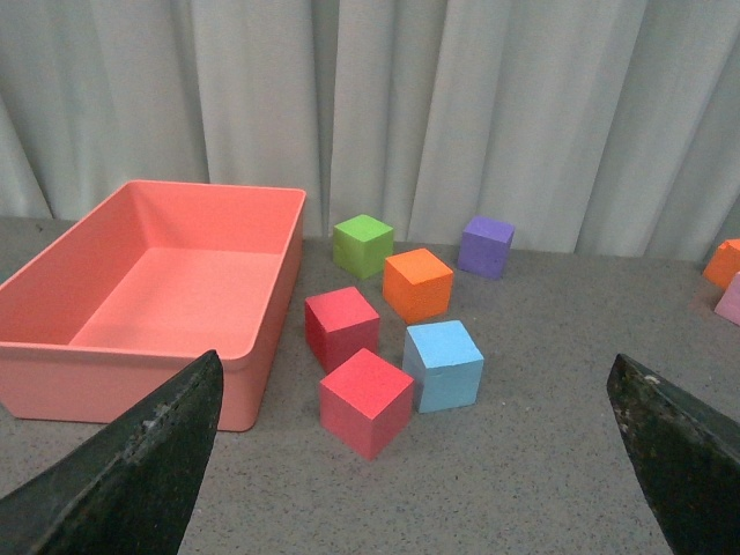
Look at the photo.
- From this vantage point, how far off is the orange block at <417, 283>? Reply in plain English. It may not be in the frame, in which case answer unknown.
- The distance from the camera to the orange block at <417, 283> is 0.529m.
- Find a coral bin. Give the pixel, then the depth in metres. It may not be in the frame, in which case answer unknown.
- <272, 295>, 0.433m
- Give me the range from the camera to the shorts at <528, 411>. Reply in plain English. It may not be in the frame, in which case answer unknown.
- unknown
